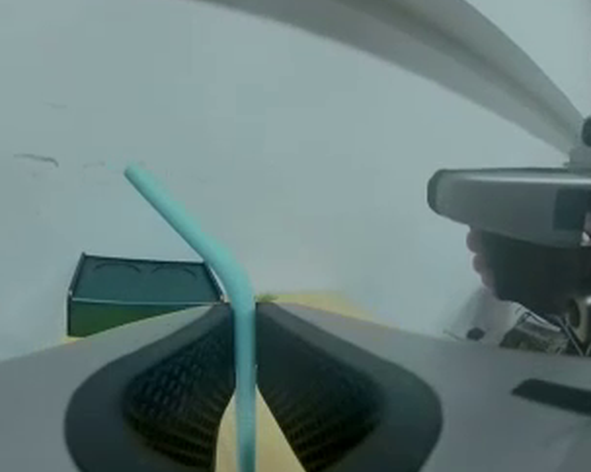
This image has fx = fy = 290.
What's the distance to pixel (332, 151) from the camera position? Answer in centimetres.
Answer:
66.6 centimetres.
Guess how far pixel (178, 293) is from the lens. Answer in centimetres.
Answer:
47.3 centimetres.
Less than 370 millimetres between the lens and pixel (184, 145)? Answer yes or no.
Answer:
No.
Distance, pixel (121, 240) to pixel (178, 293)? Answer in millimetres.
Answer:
156 millimetres.
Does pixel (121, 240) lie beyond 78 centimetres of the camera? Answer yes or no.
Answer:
No.
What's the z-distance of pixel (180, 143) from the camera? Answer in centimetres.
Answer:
49.3 centimetres.
